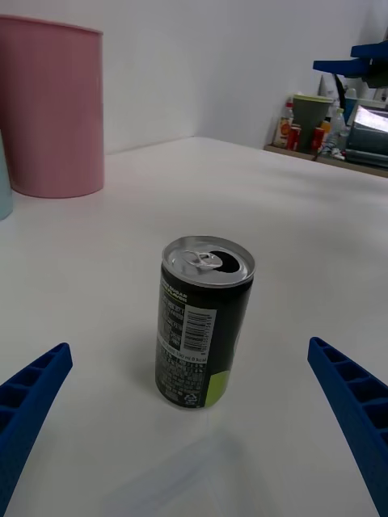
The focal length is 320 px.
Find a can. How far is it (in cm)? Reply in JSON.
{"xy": [204, 296], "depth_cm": 16.1}
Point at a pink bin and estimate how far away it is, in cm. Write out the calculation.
Pixel: (52, 126)
Edge pixels: (51, 23), (51, 197)
Size in pixels = 197 − 23 = 174 px
Physical size ≈ 21.9 cm
Depth = focal length × physical size ÷ size in pixels = 320 × 21.9 ÷ 174 = 40.3 cm
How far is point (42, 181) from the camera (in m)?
0.467
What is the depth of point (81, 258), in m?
0.355
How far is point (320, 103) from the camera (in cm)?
159.1
